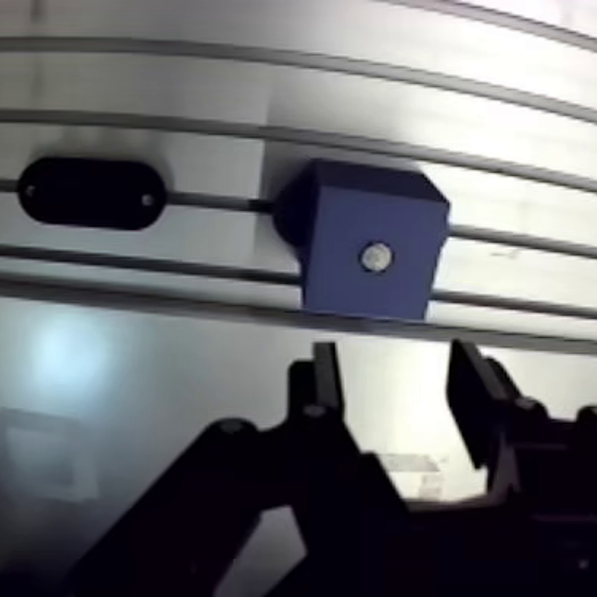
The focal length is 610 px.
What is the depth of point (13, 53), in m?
0.349
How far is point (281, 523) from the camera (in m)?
0.513
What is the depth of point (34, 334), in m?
0.429
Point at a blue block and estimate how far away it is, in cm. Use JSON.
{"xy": [359, 215], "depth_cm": 33.2}
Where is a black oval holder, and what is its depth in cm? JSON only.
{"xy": [78, 191], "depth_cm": 38.1}
